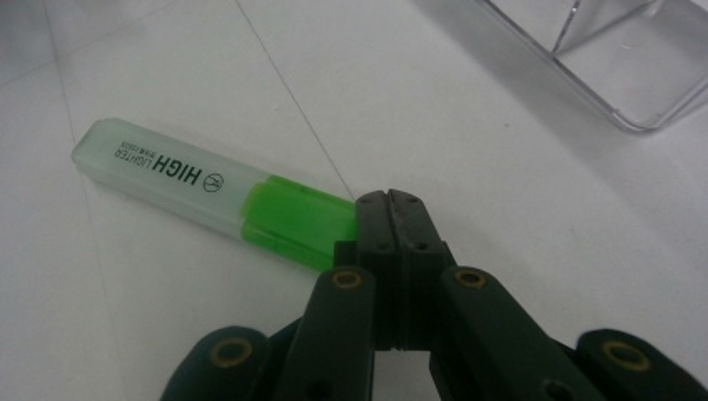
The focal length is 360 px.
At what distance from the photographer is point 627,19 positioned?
0.138 meters

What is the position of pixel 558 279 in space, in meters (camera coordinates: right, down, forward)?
(0.061, 0.024, 0.107)

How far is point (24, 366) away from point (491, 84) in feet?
0.624

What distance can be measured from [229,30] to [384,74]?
0.080 metres

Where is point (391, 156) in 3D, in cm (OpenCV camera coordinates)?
(1.4, -1.6, 13.1)

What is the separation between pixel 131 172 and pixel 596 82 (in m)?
0.168

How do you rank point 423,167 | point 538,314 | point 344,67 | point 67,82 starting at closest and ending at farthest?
point 538,314 → point 423,167 → point 344,67 → point 67,82

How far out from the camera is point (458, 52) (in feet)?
0.473

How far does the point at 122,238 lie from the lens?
0.133 metres

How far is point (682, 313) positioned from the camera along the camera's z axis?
99mm

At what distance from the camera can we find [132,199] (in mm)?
139

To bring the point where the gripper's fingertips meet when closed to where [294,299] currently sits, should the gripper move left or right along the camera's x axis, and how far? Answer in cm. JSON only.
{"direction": "left", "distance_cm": 2.7}

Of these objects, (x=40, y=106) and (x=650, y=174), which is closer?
(x=650, y=174)

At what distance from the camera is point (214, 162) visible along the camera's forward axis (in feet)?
0.410

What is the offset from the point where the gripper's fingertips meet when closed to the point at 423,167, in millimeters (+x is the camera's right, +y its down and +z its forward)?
(16, -18, 15)

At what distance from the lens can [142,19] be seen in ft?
0.598

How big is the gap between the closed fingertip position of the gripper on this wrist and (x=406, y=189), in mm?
19

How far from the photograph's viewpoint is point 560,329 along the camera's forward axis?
0.333ft

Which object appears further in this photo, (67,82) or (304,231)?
(67,82)

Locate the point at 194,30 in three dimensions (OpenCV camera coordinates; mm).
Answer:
(-76, -81, 173)

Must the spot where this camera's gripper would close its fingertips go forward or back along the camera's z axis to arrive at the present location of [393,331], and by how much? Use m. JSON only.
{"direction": "back", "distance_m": 0.038}

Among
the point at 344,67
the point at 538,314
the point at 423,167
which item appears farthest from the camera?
the point at 344,67

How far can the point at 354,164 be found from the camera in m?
0.131

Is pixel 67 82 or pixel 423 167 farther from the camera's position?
pixel 67 82

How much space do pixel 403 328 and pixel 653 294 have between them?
0.261ft

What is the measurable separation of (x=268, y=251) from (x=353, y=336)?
0.074 meters

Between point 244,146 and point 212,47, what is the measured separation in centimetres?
5.9
